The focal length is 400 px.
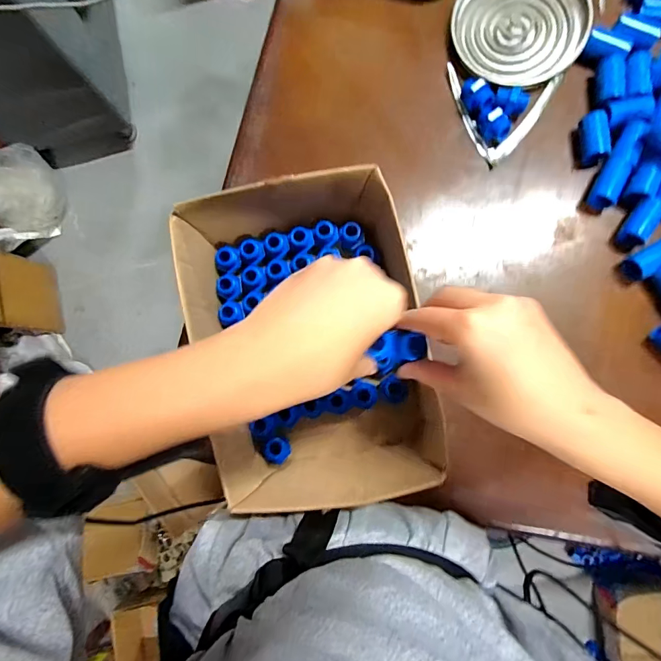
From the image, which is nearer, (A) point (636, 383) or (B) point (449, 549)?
(B) point (449, 549)

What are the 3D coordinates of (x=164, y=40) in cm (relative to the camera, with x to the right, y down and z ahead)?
(-47.1, -82.2, 115.2)

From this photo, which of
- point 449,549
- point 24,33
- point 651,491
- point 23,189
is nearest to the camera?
point 651,491

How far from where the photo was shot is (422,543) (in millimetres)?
351

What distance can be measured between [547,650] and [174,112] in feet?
4.765

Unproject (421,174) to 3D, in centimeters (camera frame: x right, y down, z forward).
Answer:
(10.4, -17.8, 46.7)

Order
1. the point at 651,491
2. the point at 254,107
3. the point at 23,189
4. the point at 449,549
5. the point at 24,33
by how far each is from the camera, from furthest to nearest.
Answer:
1. the point at 23,189
2. the point at 24,33
3. the point at 254,107
4. the point at 449,549
5. the point at 651,491

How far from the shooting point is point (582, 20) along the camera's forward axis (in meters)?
0.449

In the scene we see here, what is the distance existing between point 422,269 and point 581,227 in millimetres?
177

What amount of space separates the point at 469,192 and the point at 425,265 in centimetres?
10.0

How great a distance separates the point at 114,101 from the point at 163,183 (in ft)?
0.824

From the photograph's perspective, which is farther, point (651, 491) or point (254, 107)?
point (254, 107)

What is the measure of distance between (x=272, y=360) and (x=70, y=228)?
4.917ft

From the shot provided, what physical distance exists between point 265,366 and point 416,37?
0.477 meters

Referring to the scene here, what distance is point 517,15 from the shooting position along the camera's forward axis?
458 mm

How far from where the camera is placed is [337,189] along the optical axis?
39.0cm

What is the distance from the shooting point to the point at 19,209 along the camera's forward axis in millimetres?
1249

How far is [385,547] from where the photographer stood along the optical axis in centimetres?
33.6

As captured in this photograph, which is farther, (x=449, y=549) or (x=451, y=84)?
(x=451, y=84)

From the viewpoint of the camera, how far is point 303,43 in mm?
488

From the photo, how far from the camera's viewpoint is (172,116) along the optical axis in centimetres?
125.2

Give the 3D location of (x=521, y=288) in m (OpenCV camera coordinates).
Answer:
(0.209, -0.046, 0.447)

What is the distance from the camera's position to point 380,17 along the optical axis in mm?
478
